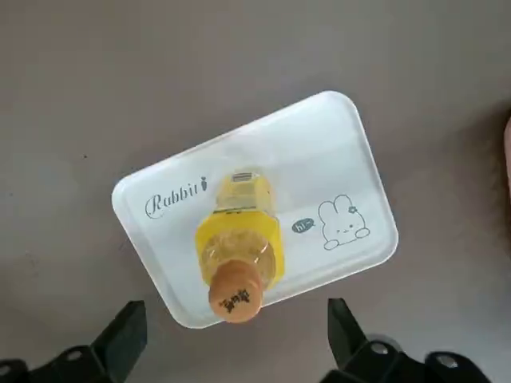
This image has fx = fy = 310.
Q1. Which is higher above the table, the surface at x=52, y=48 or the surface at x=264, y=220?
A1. The surface at x=264, y=220

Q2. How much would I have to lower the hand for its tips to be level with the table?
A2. 227 mm

